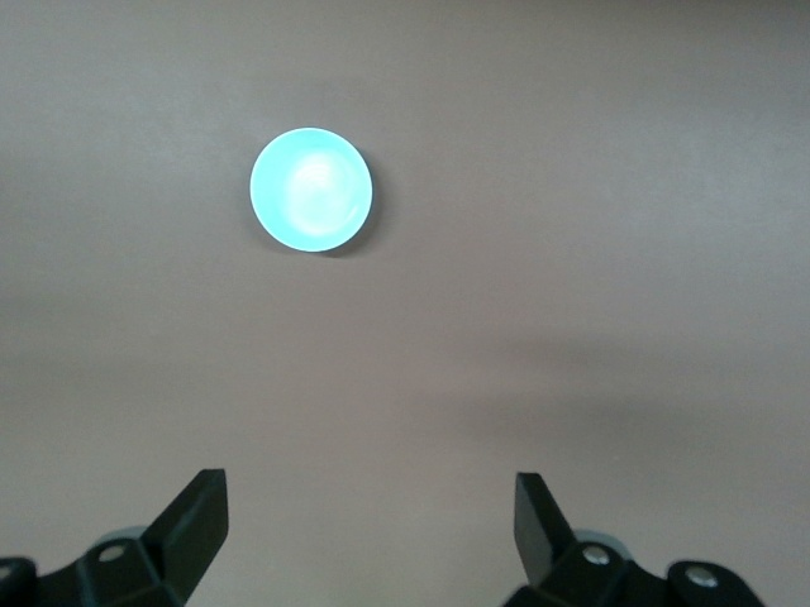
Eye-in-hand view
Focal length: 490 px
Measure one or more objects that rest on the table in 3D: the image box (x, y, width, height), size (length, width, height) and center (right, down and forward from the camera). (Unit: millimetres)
- light blue bowl: [251, 128, 121, 124], [121, 120, 26], [-97, -117, 514] mm

